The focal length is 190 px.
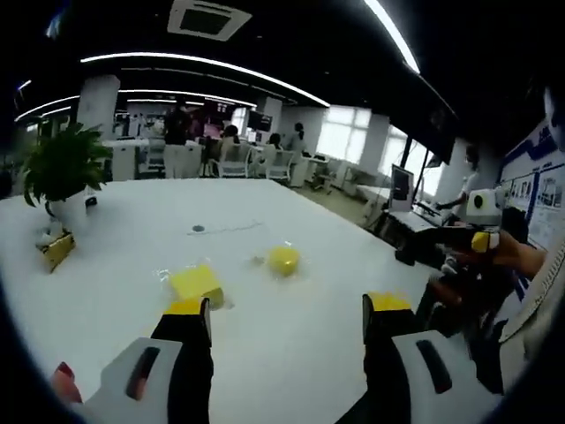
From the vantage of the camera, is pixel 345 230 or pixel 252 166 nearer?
pixel 345 230

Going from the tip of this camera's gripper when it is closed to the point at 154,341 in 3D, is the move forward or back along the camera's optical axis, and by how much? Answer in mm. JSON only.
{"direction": "back", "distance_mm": 73}

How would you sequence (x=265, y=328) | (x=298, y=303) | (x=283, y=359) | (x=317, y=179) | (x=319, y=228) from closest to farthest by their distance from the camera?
(x=283, y=359) → (x=265, y=328) → (x=298, y=303) → (x=319, y=228) → (x=317, y=179)

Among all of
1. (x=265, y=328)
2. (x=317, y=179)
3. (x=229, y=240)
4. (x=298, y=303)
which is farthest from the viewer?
(x=317, y=179)

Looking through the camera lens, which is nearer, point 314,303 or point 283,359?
point 283,359

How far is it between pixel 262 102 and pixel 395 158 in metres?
4.682

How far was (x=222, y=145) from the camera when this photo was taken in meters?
2.517

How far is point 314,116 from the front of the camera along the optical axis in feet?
18.310

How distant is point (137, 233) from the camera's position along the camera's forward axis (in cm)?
41.9

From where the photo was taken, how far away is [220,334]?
0.834 feet

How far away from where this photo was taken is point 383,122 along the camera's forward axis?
4211 mm

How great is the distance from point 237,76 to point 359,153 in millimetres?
4166

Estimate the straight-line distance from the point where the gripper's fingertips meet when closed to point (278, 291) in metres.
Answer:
0.296

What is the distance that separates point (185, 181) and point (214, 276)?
0.795 m

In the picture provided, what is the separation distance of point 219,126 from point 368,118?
4015mm

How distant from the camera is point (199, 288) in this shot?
0.293 metres

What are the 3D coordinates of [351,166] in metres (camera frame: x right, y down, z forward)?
(1.849, -1.286, 4.912)

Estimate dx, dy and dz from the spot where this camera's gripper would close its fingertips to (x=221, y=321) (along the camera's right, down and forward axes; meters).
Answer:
(-0.114, 0.145, 0.157)

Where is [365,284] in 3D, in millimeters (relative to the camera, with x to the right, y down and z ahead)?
(223, 204, 466)

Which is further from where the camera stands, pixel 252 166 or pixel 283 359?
pixel 252 166

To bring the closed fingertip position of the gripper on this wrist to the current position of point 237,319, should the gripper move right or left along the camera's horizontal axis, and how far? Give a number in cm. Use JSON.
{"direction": "left", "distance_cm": 8.7}

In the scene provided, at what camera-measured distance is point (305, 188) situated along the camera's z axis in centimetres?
473.8

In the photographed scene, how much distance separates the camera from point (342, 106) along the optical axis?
16.225 ft

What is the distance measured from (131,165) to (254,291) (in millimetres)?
3001

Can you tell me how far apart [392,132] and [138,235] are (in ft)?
17.728

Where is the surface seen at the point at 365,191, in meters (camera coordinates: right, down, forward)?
(0.986, -0.264, 2.175)

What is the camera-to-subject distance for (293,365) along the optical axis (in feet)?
0.748
